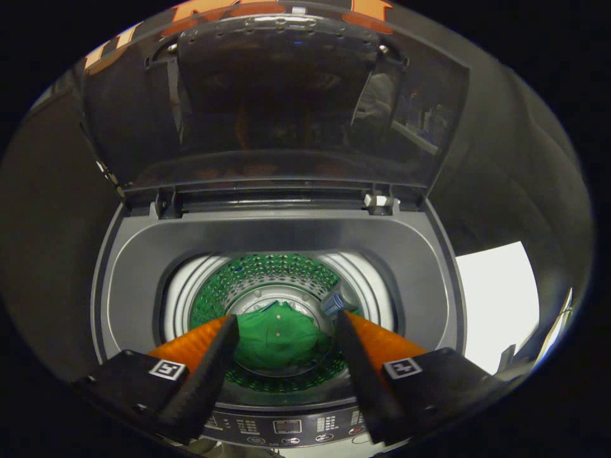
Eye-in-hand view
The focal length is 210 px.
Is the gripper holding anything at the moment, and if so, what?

No, nothing

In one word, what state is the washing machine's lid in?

Open

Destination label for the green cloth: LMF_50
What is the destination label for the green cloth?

The green cloth's destination label is LMF_50.

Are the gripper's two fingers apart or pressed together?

Apart, the gripper is open

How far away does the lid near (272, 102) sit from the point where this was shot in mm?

155

